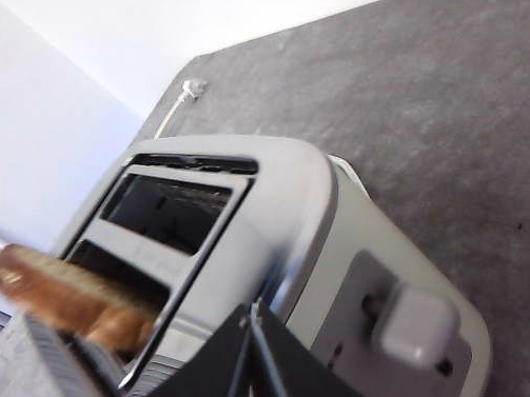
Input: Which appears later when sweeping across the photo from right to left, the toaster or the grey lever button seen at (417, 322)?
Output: the toaster
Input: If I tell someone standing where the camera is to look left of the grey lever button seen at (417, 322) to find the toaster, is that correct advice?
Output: yes
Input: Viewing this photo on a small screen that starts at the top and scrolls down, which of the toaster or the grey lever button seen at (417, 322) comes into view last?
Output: the grey lever button
